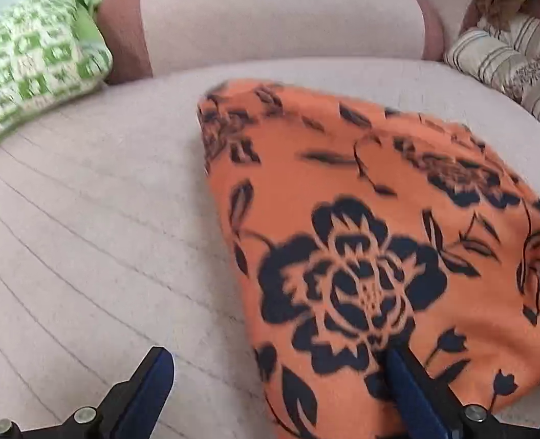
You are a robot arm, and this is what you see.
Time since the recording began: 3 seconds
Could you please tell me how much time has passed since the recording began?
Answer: 3 seconds have passed since the recording began.
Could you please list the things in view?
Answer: Orange floral fabric, pale upholstered surface, patterned cushions, gripper fingers
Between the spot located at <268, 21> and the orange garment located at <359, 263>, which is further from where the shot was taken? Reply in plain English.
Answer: Measured from the camera, the farther of the orange garment located at <359, 263> and the spot located at <268, 21> is the spot located at <268, 21>.
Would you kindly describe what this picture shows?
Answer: A piece of orange fabric with a dark floral print lies on a pale upholstered surface, with patterned cushions behind it and dark gripper fingers at the bottom edge.
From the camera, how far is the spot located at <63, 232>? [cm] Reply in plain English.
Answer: The distance from the camera to the spot located at <63, 232> is 22.5cm.
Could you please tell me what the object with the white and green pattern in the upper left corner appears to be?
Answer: A cushion or pillow
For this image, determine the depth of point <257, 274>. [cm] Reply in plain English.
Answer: Point <257, 274> is at a depth of 12.8cm.
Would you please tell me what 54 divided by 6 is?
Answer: 54 divided by 6 is 9.
